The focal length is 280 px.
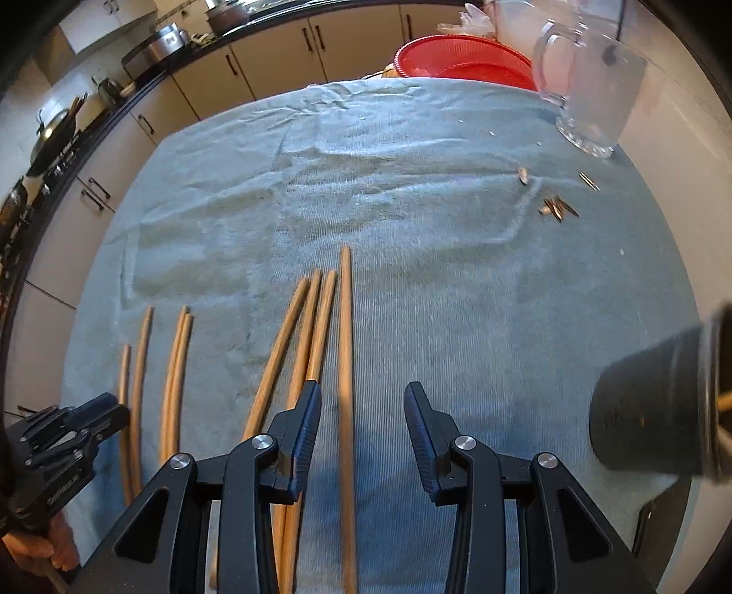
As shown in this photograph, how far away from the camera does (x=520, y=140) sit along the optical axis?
201 millimetres

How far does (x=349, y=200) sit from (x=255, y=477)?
18.8cm

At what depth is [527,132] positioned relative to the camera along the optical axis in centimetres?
20.6

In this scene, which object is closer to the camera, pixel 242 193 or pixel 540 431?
pixel 540 431

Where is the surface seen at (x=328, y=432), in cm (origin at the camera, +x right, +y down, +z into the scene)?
(-1.7, 6.4, 14.4)

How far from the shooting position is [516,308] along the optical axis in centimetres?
15.2

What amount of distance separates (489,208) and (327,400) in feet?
0.560

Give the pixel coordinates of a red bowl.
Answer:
[462, 57]

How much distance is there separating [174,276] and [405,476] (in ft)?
0.750

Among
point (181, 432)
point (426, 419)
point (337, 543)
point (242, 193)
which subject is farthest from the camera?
point (242, 193)

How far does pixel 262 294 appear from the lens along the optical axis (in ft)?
0.588

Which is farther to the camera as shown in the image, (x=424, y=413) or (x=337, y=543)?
(x=337, y=543)

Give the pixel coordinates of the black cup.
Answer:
(650, 411)

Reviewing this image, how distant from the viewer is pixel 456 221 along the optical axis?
0.177 meters

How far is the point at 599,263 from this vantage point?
15.0 cm

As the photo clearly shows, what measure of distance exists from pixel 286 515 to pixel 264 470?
9.0 centimetres

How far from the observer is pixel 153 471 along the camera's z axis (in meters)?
0.145

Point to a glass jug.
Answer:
(595, 92)

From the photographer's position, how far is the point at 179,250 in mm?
211

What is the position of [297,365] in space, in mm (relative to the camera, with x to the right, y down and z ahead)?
(-36, 28, 156)
